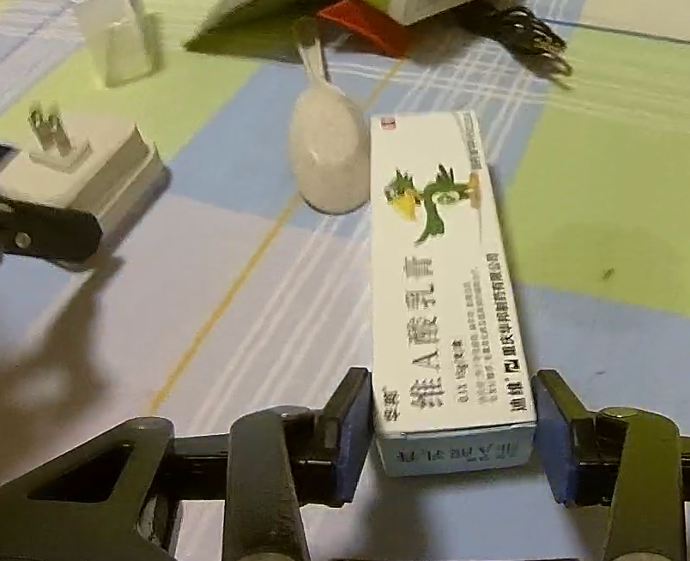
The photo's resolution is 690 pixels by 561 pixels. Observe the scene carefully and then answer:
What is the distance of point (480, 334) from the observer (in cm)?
14.5

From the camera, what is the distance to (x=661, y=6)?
0.303 m

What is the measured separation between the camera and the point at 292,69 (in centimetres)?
31.2

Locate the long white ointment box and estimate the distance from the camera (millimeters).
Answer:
(443, 273), 157 millimeters

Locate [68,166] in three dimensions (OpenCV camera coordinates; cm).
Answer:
(-11.1, -4.2, 23.6)

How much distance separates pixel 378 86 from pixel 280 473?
0.791ft

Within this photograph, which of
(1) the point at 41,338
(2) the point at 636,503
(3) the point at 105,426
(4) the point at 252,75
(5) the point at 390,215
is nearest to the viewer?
(2) the point at 636,503

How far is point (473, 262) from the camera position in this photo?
158 mm

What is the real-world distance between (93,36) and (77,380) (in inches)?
7.79

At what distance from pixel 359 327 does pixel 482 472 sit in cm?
6.3

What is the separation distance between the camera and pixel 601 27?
296mm

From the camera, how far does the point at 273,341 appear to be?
0.211 metres

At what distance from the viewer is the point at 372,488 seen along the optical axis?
0.569 ft

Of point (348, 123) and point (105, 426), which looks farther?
point (348, 123)

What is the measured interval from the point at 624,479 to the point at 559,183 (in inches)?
7.02

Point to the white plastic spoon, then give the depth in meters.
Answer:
[331, 153], 0.242 meters

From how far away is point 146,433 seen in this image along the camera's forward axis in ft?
0.300

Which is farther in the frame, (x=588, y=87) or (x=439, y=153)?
(x=588, y=87)

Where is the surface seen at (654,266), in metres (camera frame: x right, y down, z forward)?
(0.105, -0.004, 0.201)
